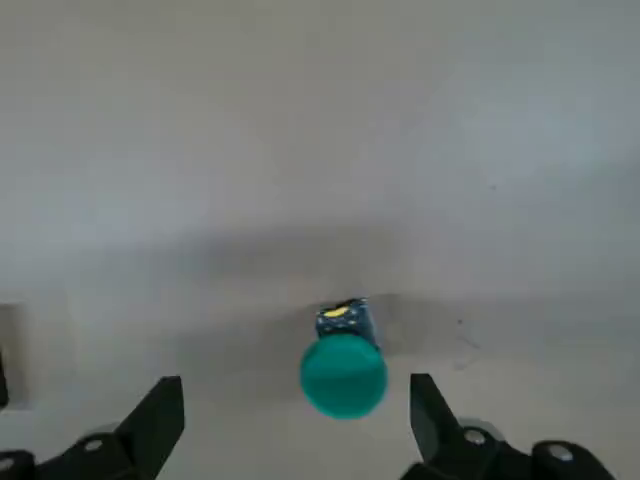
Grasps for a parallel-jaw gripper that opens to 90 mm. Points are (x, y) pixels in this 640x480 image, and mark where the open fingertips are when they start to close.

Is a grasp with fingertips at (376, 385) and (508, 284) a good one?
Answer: No

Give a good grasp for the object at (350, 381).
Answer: [[287, 343], [406, 366]]

